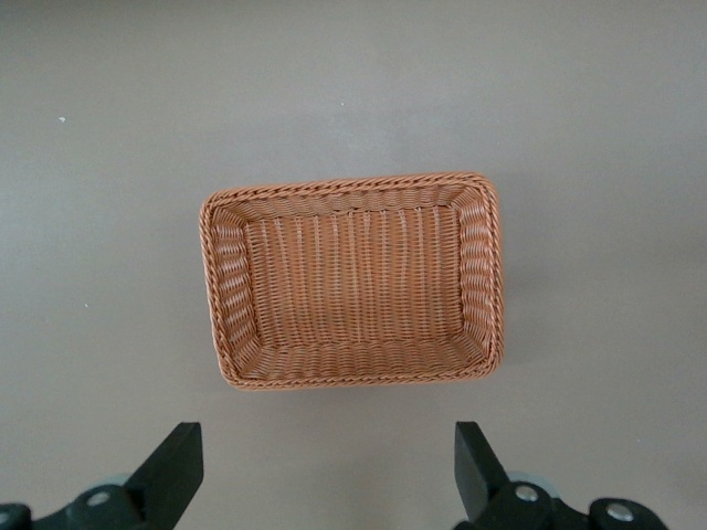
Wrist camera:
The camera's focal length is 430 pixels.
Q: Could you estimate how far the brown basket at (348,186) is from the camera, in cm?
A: 48.7 cm
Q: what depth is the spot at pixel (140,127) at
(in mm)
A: 534 mm
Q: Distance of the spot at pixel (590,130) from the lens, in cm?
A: 51.9 cm
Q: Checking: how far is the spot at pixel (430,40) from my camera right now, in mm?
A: 510 mm
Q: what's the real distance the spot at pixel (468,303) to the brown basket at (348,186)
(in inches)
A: 8.3 in
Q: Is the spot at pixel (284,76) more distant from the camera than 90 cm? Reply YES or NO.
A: NO
